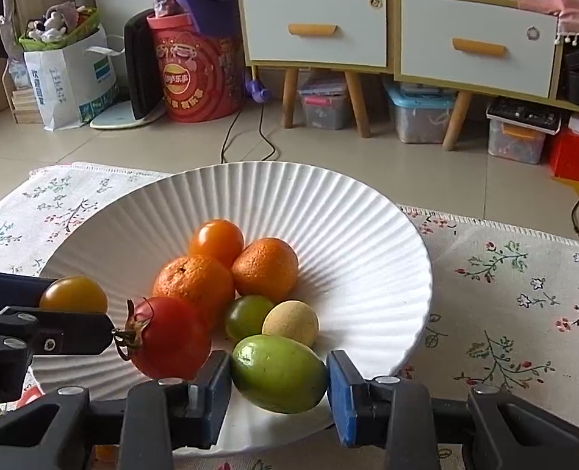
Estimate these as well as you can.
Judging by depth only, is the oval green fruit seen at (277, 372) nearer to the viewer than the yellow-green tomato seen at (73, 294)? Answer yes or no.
Yes.
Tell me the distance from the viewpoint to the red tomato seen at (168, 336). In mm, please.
182 mm.
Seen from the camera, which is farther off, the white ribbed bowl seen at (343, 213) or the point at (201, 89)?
The point at (201, 89).
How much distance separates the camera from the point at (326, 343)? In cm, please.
20.6 cm.
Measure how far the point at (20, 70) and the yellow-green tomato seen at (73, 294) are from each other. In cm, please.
174.3 cm.
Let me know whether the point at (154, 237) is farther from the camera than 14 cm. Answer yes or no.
Yes.
